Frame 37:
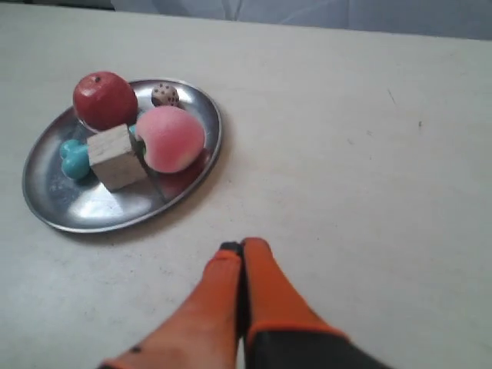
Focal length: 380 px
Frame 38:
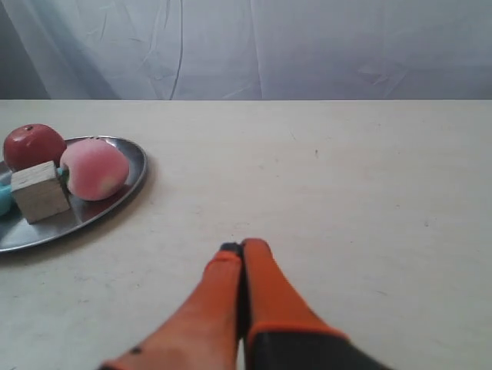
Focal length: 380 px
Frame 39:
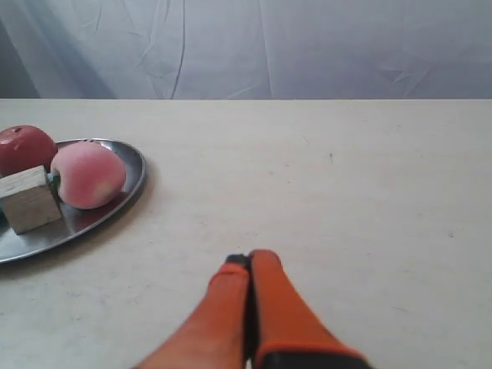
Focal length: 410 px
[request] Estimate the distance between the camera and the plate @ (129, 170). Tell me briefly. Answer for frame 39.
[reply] Depth: 21.5 inches.
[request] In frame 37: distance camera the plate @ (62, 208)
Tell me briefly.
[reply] About 17.8 inches from the camera.
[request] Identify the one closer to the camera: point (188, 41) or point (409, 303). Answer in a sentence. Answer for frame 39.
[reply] Point (409, 303) is closer.
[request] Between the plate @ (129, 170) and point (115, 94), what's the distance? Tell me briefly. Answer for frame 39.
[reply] Roughly 20.1 inches.
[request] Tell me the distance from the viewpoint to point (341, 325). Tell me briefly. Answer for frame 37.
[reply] About 12.8 inches.
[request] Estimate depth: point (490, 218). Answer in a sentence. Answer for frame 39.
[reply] The depth is 15.6 inches.
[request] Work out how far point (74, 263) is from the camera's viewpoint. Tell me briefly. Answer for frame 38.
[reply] 15.8 inches.
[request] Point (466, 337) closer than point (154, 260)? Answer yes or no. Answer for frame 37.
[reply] Yes
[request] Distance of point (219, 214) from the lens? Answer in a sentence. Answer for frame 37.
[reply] The camera is 16.5 inches from point (219, 214).
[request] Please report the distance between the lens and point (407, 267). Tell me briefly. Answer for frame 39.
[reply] Depth: 14.2 inches.
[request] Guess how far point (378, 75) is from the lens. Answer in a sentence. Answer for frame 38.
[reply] It's 29.0 inches away.
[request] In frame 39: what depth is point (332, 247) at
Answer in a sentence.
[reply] The depth is 15.5 inches.
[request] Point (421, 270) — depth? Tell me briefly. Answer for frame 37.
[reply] Depth: 13.6 inches.
